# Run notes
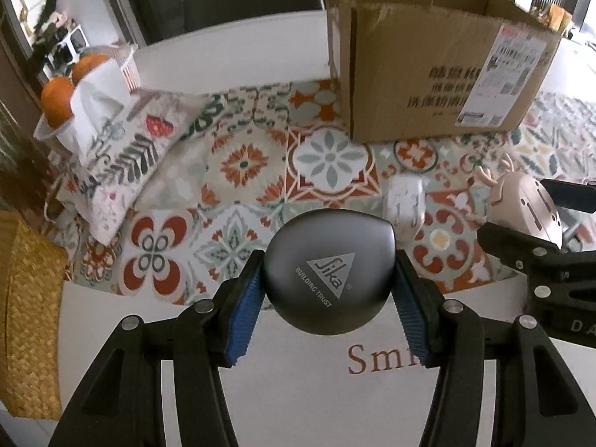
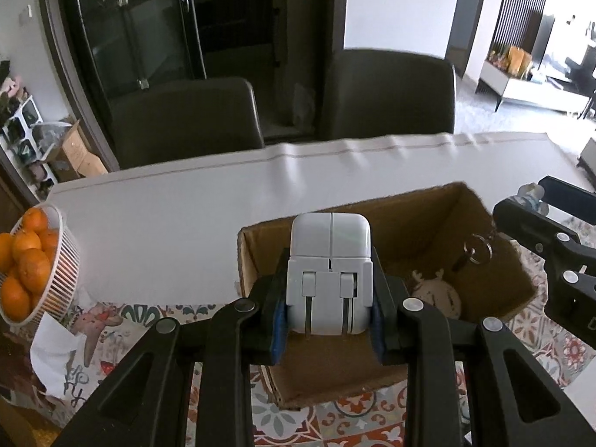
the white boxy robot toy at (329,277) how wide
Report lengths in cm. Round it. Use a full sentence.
A gripper closing on the white boxy robot toy at (329,277) needs an opening of about 3 cm.

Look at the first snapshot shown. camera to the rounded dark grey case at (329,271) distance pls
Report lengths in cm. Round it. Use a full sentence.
The distance between the camera and the rounded dark grey case at (329,271) comes out to 10 cm.

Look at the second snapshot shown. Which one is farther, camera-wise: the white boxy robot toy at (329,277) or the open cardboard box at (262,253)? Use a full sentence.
Out of the white boxy robot toy at (329,277) and the open cardboard box at (262,253), the one further from the camera is the open cardboard box.

